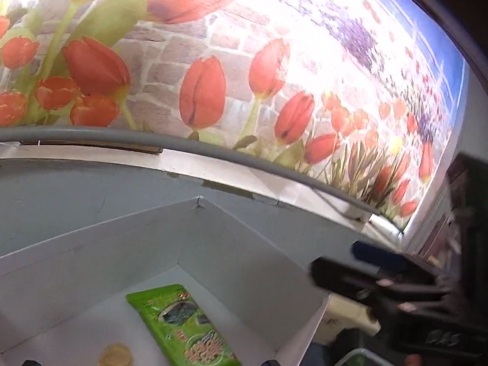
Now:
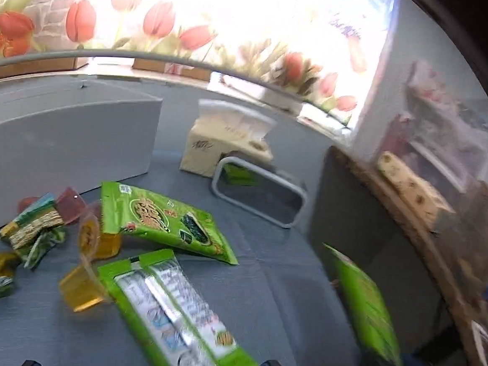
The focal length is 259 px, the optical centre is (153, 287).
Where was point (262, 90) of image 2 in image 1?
[347, 203]
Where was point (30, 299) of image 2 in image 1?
out of view
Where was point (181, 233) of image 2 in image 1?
out of view
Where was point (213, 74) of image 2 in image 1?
hidden
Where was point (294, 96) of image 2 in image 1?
[373, 211]
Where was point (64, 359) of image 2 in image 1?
out of view
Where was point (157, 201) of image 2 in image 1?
out of view
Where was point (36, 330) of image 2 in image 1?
out of view
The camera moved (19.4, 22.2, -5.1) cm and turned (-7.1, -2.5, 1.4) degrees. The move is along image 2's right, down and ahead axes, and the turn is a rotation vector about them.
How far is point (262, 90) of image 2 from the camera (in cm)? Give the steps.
Same point in image 1: (347, 203)
Lens distortion: too large to triangulate
Depth: about 44.9 cm
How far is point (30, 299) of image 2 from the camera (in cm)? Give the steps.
Same point in image 1: out of view, so can't triangulate
Depth: about 20.8 cm
